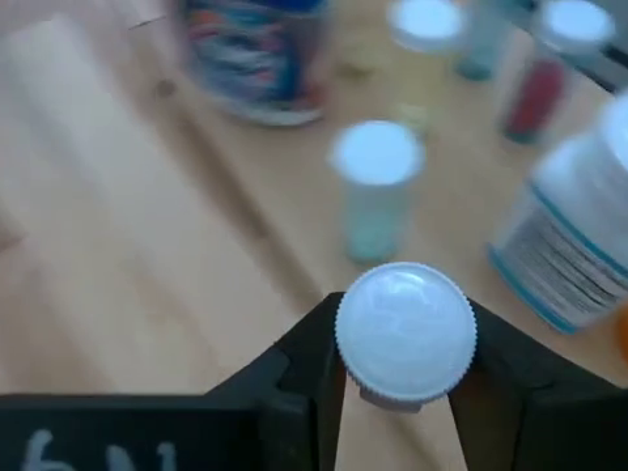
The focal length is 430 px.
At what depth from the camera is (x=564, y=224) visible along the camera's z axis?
12.6cm

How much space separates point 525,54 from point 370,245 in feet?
0.552

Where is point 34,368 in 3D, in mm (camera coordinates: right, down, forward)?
(-136, 65, 217)

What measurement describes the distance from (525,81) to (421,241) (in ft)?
0.295

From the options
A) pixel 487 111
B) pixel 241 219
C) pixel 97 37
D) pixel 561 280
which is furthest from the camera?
pixel 97 37

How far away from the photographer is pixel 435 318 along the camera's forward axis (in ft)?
0.254

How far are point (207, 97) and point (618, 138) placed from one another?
197mm

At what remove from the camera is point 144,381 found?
0.211m

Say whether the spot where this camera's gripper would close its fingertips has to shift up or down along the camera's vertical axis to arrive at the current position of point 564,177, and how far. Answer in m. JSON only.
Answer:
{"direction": "up", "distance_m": 0.037}

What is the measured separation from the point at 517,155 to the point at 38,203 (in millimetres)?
275

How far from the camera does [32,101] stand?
30.9 cm

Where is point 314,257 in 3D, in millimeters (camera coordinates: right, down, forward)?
(1, 10, 187)

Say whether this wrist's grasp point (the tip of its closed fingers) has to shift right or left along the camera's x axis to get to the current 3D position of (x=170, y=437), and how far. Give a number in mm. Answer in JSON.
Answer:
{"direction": "left", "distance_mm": 32}

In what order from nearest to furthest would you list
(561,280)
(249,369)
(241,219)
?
(249,369)
(561,280)
(241,219)

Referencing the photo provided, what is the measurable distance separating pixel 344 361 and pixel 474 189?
14.8 cm

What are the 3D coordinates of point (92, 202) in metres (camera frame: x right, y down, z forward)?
(-0.132, -0.020, 0.265)

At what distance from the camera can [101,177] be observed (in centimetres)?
27.3

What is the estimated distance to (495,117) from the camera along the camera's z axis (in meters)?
0.220

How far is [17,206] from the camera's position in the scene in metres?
0.266

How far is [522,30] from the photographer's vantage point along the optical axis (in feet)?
0.823

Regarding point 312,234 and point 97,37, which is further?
point 97,37

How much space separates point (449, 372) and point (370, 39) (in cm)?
22.3

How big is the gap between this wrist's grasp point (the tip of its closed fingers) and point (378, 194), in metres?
0.043

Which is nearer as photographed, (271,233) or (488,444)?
(488,444)

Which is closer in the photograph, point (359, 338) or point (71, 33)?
point (359, 338)

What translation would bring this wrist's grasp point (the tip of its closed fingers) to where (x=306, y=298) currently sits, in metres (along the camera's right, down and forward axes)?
(-0.023, 0.014, 0.117)

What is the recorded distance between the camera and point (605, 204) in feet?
0.363
